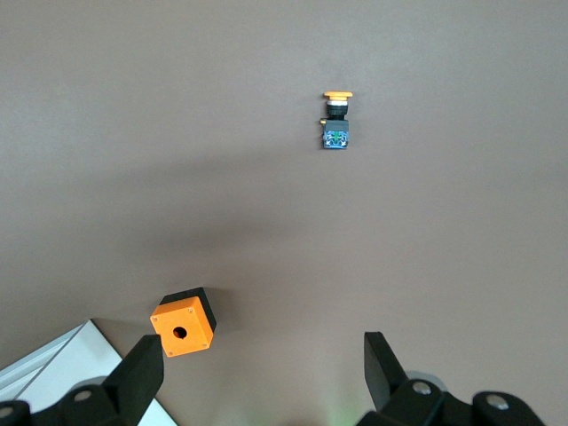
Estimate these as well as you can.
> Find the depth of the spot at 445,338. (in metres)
0.601 metres.
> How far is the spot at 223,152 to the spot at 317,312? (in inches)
12.2 inches.
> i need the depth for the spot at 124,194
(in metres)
0.534 metres.
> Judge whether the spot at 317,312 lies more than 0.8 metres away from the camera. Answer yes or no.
No.
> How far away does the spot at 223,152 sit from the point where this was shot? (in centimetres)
51.3 centimetres.
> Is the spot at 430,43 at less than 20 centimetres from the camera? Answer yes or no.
No.
